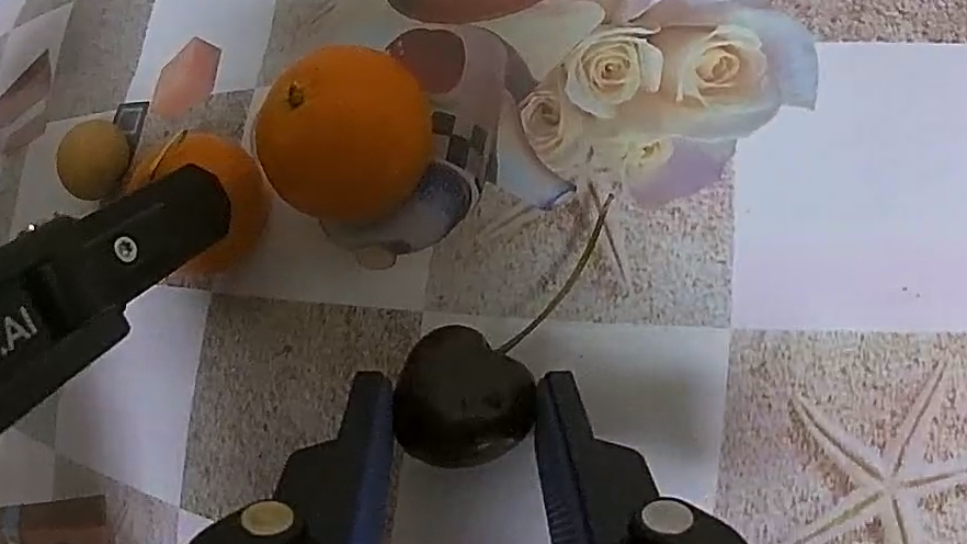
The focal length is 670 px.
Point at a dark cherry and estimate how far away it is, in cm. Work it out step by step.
Pixel: (462, 398)
Opposite edges: (464, 327), (464, 466)
Span in pixels = 466 - 327 = 139 px
True span ≈ 2.6 cm
Distance = focal length * true span / span in pixels = 670 * 2.6 / 139 = 12.5 cm
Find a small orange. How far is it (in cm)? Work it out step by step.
Pixel: (340, 136)
Opposite edges: (307, 214), (383, 53)
Span in pixels = sqrt((383 - 307)^2 + (214 - 53)^2) = 178 px
True span ≈ 3.9 cm
Distance = focal length * true span / span in pixels = 670 * 3.9 / 178 = 14.7 cm
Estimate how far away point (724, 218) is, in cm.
12.7
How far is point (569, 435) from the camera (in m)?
0.099
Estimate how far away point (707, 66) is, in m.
0.136
